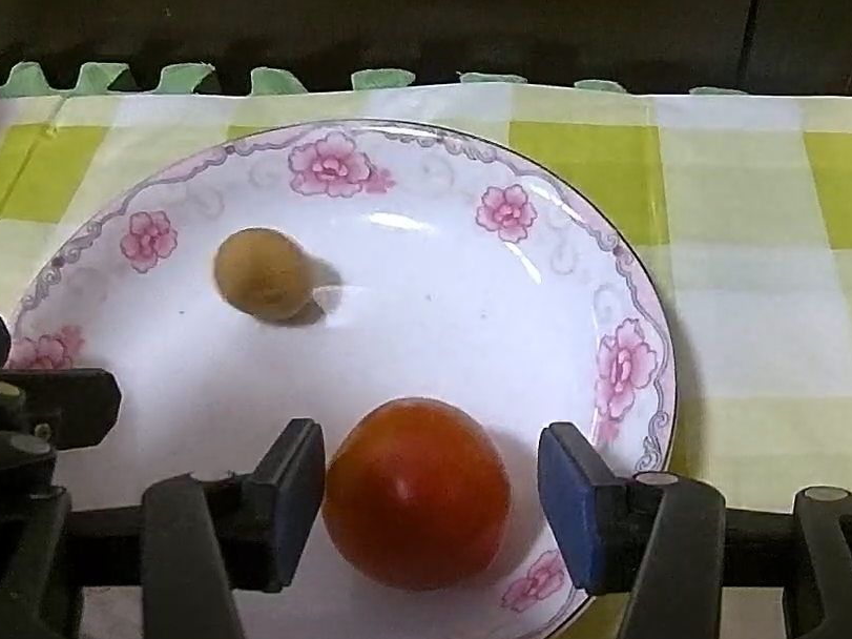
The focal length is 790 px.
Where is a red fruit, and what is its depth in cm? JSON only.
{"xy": [418, 492], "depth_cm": 15.8}
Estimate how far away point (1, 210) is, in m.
0.288
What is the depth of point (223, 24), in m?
0.326
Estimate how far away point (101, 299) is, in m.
0.229
